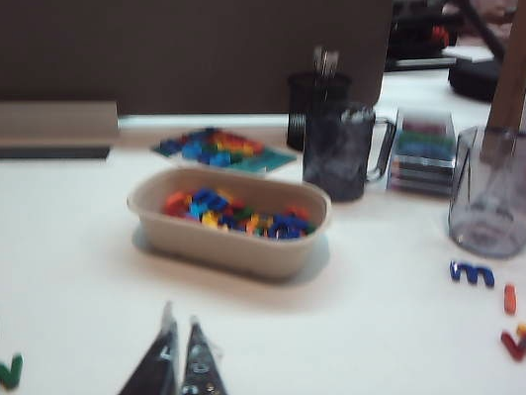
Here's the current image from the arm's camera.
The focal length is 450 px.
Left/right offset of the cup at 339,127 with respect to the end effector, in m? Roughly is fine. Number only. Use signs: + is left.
-0.13
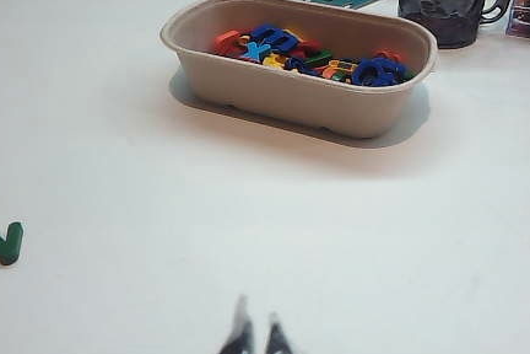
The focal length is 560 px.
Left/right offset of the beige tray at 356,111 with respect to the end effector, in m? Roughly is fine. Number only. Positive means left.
-0.03
